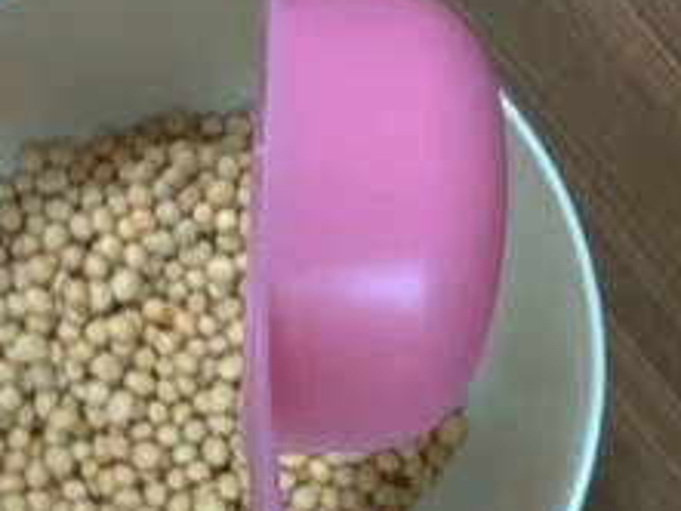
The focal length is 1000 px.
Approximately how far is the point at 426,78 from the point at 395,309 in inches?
1.11

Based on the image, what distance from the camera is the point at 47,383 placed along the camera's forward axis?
0.775 ft

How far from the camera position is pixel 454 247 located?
120 millimetres

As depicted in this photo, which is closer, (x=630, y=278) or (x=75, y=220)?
(x=75, y=220)

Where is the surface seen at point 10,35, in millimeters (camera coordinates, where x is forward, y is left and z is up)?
(211, 69, 45)

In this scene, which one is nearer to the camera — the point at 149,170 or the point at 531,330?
the point at 531,330

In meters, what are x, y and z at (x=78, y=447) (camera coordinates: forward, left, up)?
(0.239, 0.064, -0.047)

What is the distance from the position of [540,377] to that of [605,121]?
0.408 feet

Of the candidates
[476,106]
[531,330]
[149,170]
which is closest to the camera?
[476,106]

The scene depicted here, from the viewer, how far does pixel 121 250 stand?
240 mm

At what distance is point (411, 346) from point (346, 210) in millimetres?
19

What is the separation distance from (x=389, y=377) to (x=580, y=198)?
7.86 inches

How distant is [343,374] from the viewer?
0.124 meters

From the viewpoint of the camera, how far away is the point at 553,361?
0.212m

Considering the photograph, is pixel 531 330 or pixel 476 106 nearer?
pixel 476 106

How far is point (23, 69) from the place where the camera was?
22.3 centimetres

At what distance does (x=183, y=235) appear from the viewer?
24.1 cm

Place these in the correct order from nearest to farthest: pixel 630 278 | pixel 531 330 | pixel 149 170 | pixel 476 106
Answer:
pixel 476 106
pixel 531 330
pixel 149 170
pixel 630 278

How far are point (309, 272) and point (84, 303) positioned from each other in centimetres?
13.1

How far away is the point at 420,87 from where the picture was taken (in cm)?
12.3

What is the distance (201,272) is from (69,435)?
0.052 metres

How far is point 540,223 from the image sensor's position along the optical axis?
209 millimetres

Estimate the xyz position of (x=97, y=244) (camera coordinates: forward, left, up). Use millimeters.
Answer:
(241, 59, 2)
